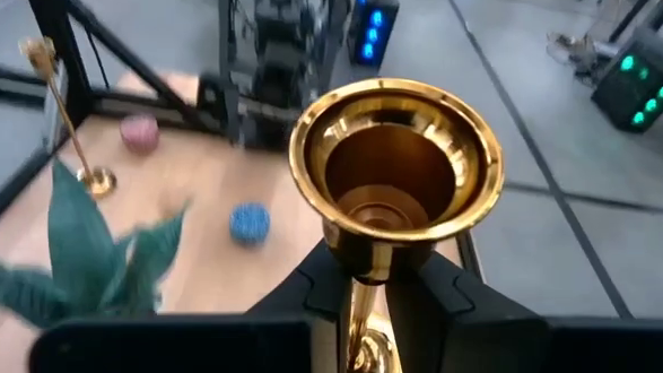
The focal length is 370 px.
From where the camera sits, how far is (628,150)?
2.640m

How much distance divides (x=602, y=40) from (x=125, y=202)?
4.740 m

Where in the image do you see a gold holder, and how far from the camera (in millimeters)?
(394, 172), 87 millimeters

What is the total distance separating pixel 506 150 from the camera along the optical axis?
2359 mm

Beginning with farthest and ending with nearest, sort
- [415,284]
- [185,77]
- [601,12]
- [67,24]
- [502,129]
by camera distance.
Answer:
[601,12] > [502,129] > [185,77] > [67,24] > [415,284]

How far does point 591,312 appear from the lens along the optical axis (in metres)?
1.635

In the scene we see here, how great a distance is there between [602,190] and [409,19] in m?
2.277

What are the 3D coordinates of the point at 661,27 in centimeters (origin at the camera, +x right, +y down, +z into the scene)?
(277.1, -133.1, 299.3)

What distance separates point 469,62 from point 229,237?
310.8 centimetres

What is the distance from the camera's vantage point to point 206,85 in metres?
0.472

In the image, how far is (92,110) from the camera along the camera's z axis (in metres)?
0.698

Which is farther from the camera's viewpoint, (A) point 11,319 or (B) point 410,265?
(A) point 11,319

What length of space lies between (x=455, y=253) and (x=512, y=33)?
13.002 feet

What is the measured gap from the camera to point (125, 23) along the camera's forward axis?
246.7cm

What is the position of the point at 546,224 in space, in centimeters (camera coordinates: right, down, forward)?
(115.9, 20.4, 196.1)

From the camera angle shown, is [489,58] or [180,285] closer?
[180,285]

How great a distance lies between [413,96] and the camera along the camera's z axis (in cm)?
7.9

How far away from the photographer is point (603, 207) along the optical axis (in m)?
2.150
